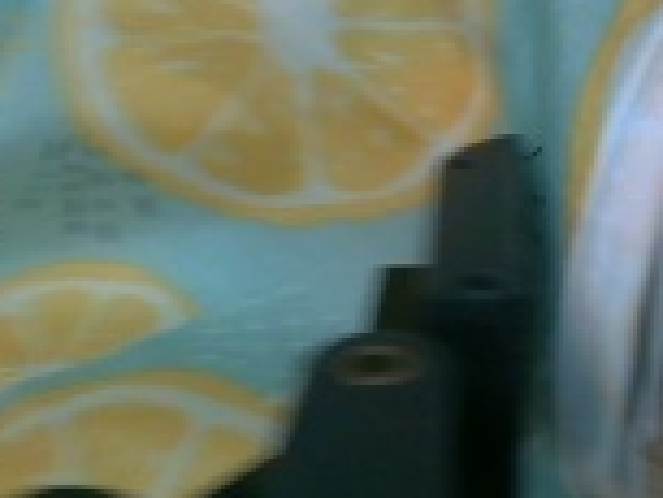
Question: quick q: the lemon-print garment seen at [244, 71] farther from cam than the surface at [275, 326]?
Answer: Yes

